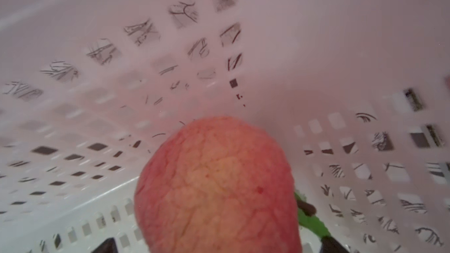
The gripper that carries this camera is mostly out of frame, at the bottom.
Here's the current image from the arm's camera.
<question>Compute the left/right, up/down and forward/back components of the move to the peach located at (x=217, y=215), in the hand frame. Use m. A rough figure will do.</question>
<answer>left by 0.00 / up by 0.03 / back by 0.01</answer>
